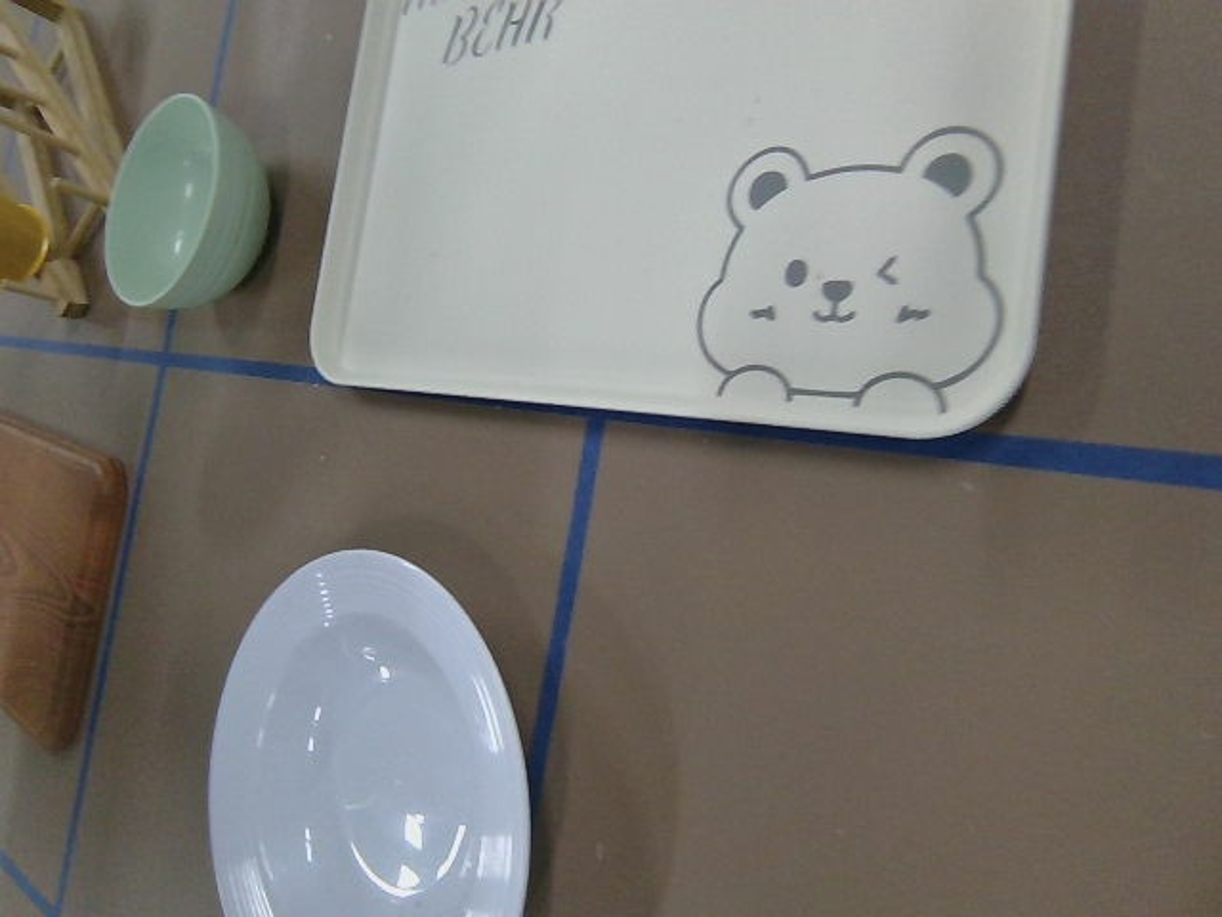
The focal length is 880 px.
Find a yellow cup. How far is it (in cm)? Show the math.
Position in the image: (23, 228)
Edges: (24, 205), (24, 279)
Size in the image = 279 - 205 = 74 px
Real size ≈ 6.0 cm
Distance = focal length · real size / size in the image = 880 · 6.0 / 74 = 71.4 cm
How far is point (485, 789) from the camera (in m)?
0.357
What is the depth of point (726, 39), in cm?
36.9
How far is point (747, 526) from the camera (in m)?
0.334
